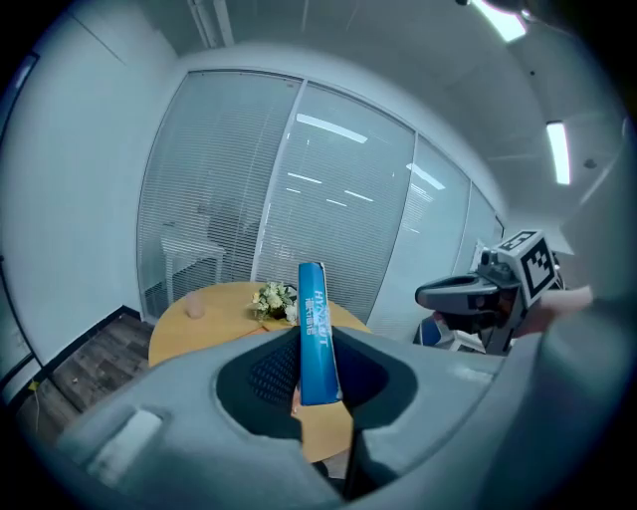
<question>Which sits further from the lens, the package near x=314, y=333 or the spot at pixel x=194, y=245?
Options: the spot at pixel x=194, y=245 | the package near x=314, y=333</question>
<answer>the spot at pixel x=194, y=245</answer>
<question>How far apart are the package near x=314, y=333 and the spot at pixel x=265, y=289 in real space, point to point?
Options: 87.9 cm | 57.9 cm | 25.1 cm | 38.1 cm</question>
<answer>57.9 cm</answer>
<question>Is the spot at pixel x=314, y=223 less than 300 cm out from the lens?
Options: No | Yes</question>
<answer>Yes</answer>
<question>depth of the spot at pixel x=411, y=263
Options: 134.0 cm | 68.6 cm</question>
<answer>134.0 cm</answer>
